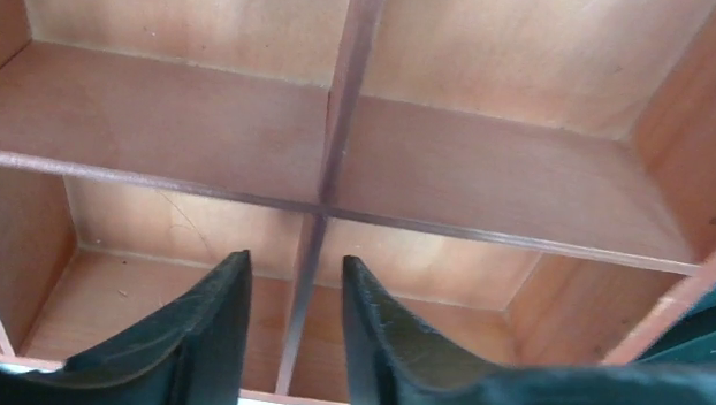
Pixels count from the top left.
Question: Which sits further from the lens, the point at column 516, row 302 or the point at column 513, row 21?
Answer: the point at column 516, row 302

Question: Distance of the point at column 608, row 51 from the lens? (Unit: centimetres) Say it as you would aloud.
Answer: thirteen centimetres

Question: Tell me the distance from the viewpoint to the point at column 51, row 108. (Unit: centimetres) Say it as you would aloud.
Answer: eleven centimetres

